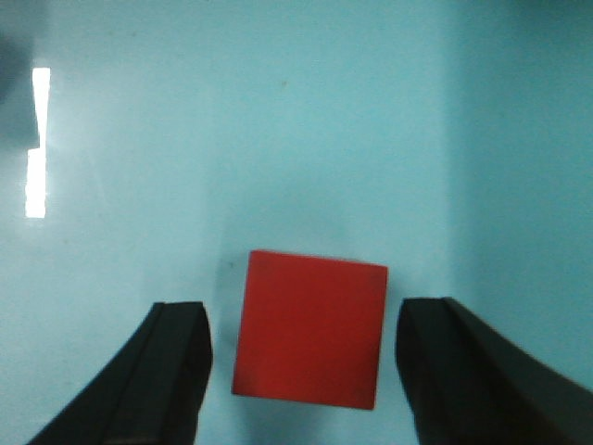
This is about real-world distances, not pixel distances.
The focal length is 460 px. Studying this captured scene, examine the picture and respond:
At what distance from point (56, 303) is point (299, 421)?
90 mm

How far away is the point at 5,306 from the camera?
151mm

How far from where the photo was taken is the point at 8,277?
15.2 cm

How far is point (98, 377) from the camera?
8.4cm

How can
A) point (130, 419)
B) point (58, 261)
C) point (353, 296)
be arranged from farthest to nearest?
point (58, 261) → point (353, 296) → point (130, 419)

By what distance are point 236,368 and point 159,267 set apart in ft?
0.164

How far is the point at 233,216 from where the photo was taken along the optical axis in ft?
0.514

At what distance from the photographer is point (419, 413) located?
0.096 m

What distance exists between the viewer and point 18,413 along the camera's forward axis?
14.9cm

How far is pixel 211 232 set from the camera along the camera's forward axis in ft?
0.512

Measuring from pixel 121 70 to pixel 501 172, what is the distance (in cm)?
13.8

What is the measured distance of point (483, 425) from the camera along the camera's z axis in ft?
0.245

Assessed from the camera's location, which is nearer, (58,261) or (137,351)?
(137,351)

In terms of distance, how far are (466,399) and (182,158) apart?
0.115m

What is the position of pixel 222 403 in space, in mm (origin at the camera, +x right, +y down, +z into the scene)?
(-25, 65, 152)

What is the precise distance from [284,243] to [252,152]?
3.4 cm

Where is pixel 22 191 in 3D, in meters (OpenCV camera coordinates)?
(-0.092, -0.005, 0.154)

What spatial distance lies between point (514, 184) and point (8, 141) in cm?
17.5

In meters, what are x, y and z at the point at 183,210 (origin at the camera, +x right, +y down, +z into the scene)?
(-0.039, 0.001, 0.156)

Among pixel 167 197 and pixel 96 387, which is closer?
pixel 96 387

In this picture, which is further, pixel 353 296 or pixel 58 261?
pixel 58 261

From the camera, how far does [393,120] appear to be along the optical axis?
16.3 cm

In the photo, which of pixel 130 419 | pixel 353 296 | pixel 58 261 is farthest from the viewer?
pixel 58 261
